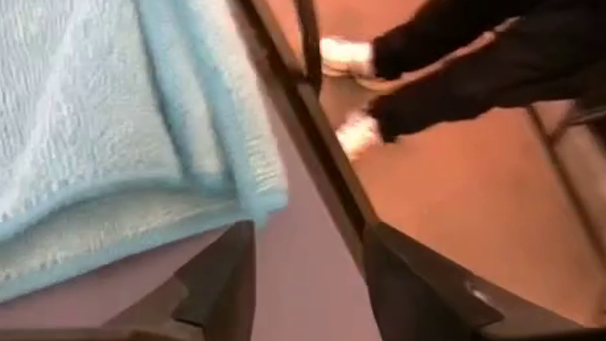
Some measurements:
[request] Can you tell me which is farther away, point (116, 209) or point (214, 278)?
[reply] point (116, 209)
[request] please estimate depth for point (123, 196)
Give it in cm. Just the number.
[reply] 13.0
[request] how far is it point (345, 220) to point (200, 124)
Give it in cm. Just the number.
[reply] 7.2
[request] which is nearer, point (54, 82) or point (508, 300)
[reply] point (508, 300)
[request] What's the z-distance of point (345, 220) from the camera? Give it in cm. Just the number.
[reply] 17.7
